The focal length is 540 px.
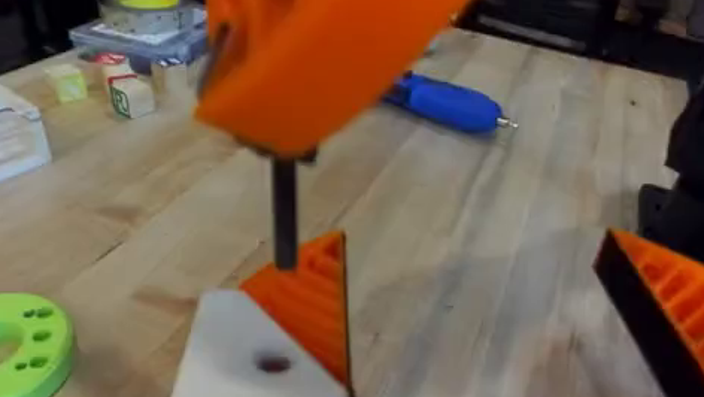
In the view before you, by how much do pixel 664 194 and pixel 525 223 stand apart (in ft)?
0.522

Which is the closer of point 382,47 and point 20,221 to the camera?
point 382,47

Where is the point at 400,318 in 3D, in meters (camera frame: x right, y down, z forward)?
(0.034, 0.085, 0.382)

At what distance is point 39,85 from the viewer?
0.615 metres

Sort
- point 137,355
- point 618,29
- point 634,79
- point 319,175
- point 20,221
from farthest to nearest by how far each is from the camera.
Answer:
point 618,29 → point 634,79 → point 319,175 → point 20,221 → point 137,355

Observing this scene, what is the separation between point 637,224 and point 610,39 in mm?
1411

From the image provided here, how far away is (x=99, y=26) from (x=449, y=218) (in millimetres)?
505

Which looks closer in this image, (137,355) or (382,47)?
(382,47)

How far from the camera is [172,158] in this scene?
1.709ft

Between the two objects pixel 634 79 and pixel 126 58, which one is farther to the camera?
pixel 634 79

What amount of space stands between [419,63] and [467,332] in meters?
0.506

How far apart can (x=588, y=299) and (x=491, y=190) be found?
0.499ft

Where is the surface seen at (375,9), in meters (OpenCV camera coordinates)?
(0.003, -0.024, 0.070)

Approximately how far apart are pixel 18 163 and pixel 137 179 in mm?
101

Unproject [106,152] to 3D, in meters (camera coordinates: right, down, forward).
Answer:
(-0.233, -0.043, 0.516)

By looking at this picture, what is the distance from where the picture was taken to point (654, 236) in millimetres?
468

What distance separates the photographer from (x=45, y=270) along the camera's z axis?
38.4 cm

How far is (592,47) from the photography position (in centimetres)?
169.1

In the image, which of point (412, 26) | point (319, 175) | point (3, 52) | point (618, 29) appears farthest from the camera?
point (3, 52)

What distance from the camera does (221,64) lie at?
8.3 centimetres

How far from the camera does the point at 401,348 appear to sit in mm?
360

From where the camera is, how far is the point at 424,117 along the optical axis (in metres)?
0.651

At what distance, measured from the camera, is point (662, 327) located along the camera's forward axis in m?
0.131
